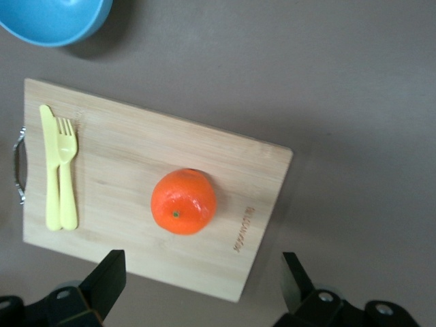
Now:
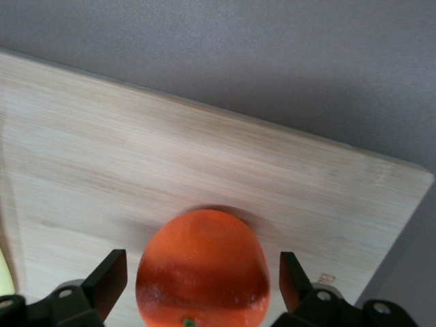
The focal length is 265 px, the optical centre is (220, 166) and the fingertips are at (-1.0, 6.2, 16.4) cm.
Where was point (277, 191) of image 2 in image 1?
[220, 160]
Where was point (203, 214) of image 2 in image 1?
[183, 171]
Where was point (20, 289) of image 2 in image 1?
[80, 224]
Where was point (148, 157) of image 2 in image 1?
[157, 144]
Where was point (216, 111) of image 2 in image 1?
[189, 121]
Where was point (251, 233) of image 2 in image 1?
[206, 180]
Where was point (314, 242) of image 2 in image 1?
[241, 188]
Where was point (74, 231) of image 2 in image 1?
[115, 186]
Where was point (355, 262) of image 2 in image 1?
[262, 199]
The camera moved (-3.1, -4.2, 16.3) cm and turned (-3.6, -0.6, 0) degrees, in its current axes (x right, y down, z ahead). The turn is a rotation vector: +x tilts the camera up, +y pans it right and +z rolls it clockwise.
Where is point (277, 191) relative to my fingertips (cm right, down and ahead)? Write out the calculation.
Match in image 1: (220, 160)
Lens distortion: small
Corrected for the turn = (220, 160) rotated by (3.6, 0.6, 0) degrees = (223, 143)
Disparity in x = 223 - 277 = -54 px
Pixels from centre = 223 - 220 = 3 px
Depth = (focal length * move right - pixels from centre * move ahead) / disparity = (265 * (-3.1) - 3 * 16.3) / (-54) = (-821.5 - 48.9) / (-54) = -870.4 / (-54) = 16.1 cm
Right of the camera = (x - centre x) * depth / focal length = (277 - 220) * 16.1 / 265 = 3.5 cm
Down from the camera = (y - centre y) * depth / focal length = (191 - 166) * 16.1 / 265 = 1.5 cm
Offset = (right, down, depth) - fingertips = (3.5, 1.5, 16.1) - (-1.0, 6.2, 16.4) = (4.5, -4.7, -0.3) cm
Between the fingers? no
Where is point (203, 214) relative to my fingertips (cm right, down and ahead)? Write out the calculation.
Match in image 1: (183, 171)
Lens distortion: small
Corrected for the turn = (183, 171) rotated by (3.6, 0.6, 0) degrees = (186, 154)
Disparity in y = 154 - 214 = -60 px
Pixels from centre = 154 - 166 = -12 px
Depth = (focal length * move down - pixels from centre * move ahead) / disparity = (265 * (-4.2) - (-12) * 16.3) / (-60) = (-1113 - (-195.6)) / (-60) = -917.4 / (-60) = 15.3 cm
Right of the camera = (x - centre x) * depth / focal length = (203 - 220) * 15.3 / 265 = -1.0 cm
Down from the camera = (y - centre y) * depth / focal length = (214 - 166) * 15.3 / 265 = 2.8 cm
Offset = (right, down, depth) - fingertips = (-1.0, 2.8, 15.3) - (-1.0, 6.2, 16.4) = (0.0, -3.4, -1.1) cm
Between the fingers? no
